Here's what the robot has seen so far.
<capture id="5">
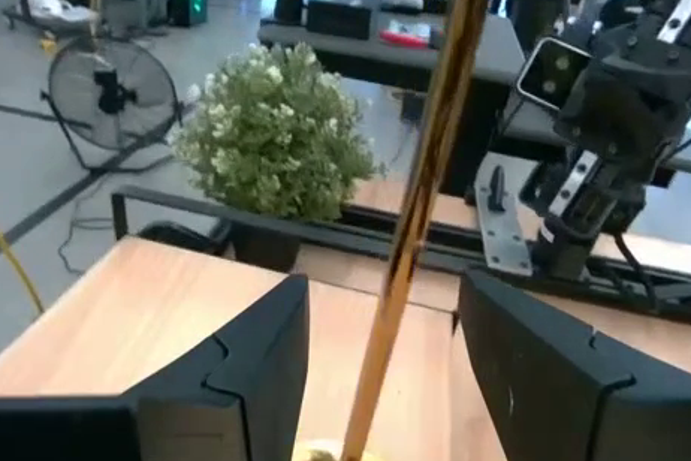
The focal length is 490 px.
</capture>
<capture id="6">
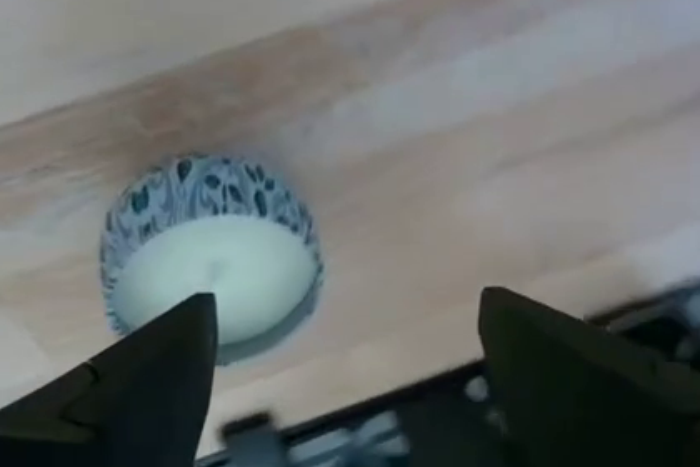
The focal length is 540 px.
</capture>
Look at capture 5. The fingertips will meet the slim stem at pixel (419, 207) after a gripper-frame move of 0.2 inches right, 0.9 inches up and 0.4 inches back.
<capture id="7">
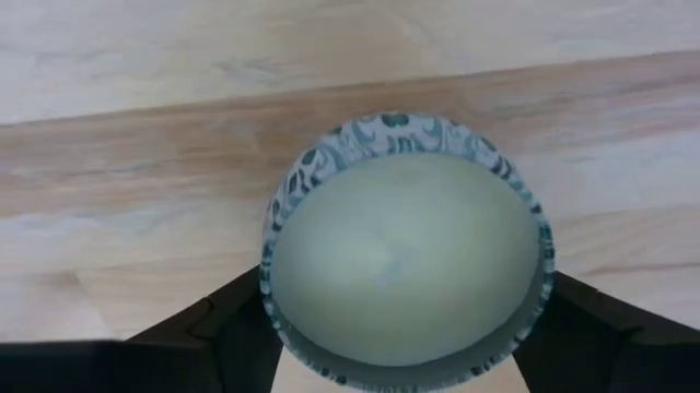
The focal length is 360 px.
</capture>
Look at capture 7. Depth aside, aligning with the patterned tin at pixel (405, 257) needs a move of 0.1 inches right and 0.6 inches up.
